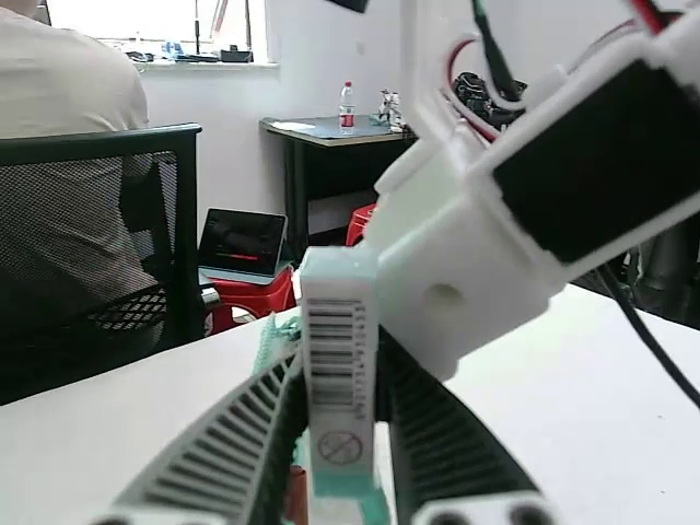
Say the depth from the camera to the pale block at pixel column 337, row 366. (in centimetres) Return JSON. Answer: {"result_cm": 11}
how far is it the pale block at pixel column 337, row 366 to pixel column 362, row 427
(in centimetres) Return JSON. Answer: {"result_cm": 2}
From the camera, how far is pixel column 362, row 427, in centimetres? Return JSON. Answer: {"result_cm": 12}
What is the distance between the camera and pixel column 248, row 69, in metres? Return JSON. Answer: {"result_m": 2.47}
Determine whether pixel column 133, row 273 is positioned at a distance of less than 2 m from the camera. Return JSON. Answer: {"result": true}
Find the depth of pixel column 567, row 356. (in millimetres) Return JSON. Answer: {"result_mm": 550}
